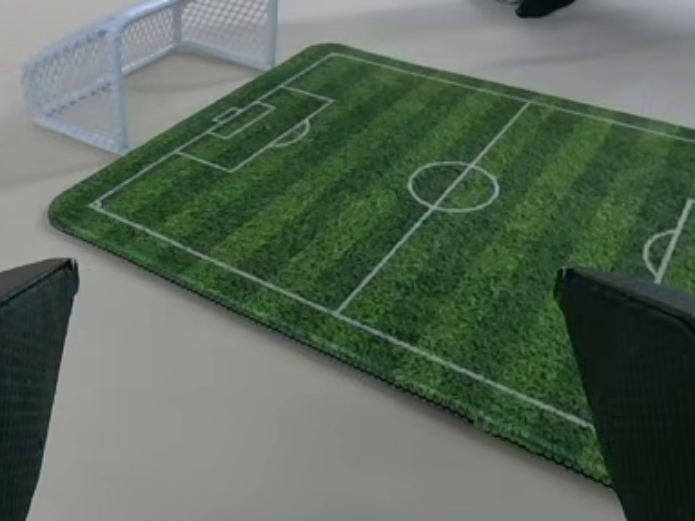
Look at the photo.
nearer item, pixel <472, 102> vs pixel <403, 2> - Pixel <472, 102>.
nearer item, pixel <432, 39> vs pixel <606, 160> - Pixel <606, 160>.
nearer item, pixel <220, 135> vs pixel <369, 285> - Pixel <369, 285>.
